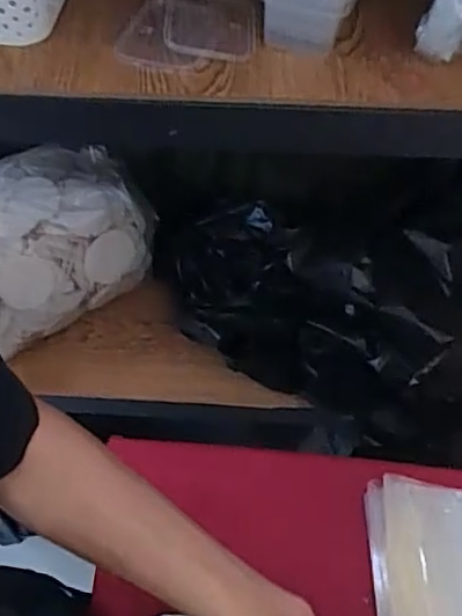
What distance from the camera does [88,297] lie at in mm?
955

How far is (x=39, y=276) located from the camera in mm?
872

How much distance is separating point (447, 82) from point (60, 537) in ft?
1.56

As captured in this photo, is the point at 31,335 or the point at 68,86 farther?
the point at 31,335

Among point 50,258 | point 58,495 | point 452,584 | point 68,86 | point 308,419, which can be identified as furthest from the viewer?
point 308,419

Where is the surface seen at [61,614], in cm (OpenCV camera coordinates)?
(-13.7, 24.6, 54.4)

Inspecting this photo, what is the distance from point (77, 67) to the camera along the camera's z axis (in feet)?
1.83

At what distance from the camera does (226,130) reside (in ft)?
1.88

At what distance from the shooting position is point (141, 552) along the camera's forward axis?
1.453 ft

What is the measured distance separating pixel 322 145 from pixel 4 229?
1.536 ft

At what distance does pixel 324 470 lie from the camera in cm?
67.2

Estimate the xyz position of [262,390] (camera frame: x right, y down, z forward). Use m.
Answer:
(0.043, 0.116, 0.964)

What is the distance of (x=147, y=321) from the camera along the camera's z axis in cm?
103.0

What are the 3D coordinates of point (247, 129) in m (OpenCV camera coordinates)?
(0.013, -0.152, 0.567)

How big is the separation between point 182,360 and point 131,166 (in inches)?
11.72

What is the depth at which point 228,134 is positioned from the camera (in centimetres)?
57.6

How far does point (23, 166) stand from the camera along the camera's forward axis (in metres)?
0.90

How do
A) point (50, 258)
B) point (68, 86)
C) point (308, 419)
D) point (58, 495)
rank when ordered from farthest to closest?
point (308, 419) → point (50, 258) → point (68, 86) → point (58, 495)

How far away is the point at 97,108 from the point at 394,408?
589mm

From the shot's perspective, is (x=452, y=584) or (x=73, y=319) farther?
(x=73, y=319)

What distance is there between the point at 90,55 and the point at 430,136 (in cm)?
30.1

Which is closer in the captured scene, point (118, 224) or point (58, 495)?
point (58, 495)

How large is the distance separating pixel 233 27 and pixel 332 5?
0.10 metres
